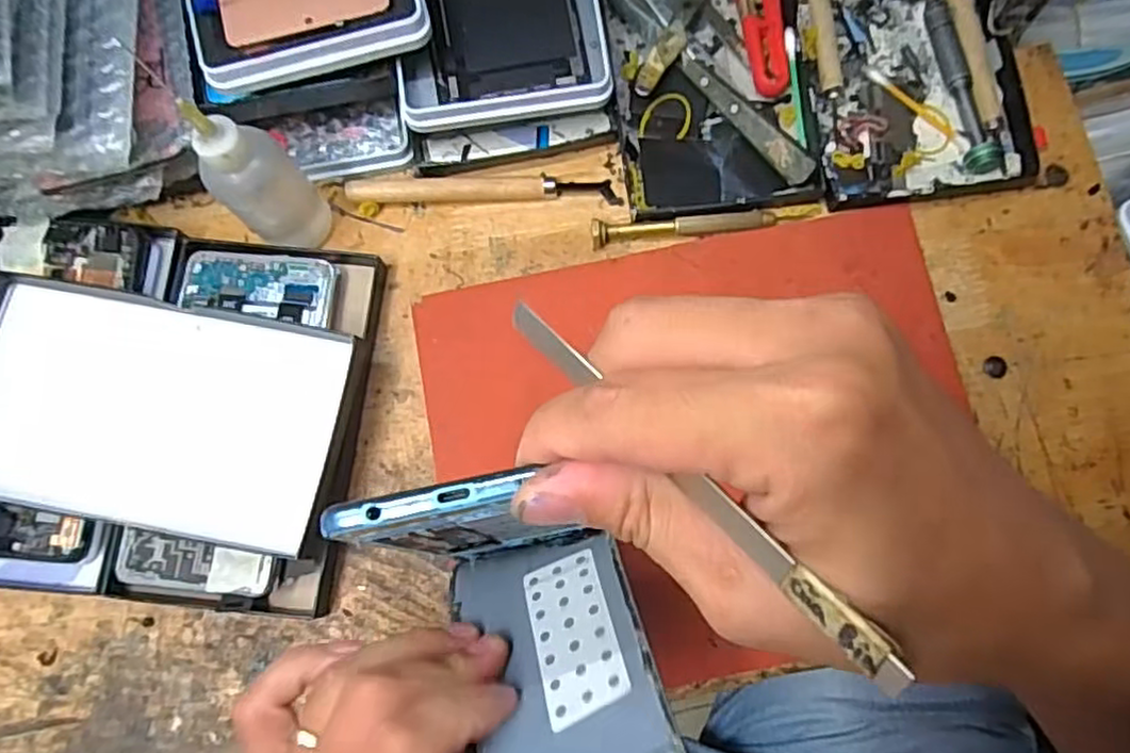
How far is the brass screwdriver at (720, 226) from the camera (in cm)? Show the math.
Edges: (591, 234), (816, 218)
Physical size parallel to the image plane ≈ 11.3 cm
Size in pixels = √((816 - 591)² + (234 - 218)²) = 226 px
Focal length ≈ 720 px
Depth = focal length × physical size / size in pixels = 720 × 11.3 / 226 = 36.0 cm
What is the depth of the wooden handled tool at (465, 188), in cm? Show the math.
Edges: (340, 191), (613, 190)
Physical size parallel to the image plane ≈ 13.9 cm
Size in pixels = √((613 - 340)² + (191 - 190)²) = 273 px
Depth = focal length × physical size / size in pixels = 720 × 13.9 / 273 = 36.7 cm
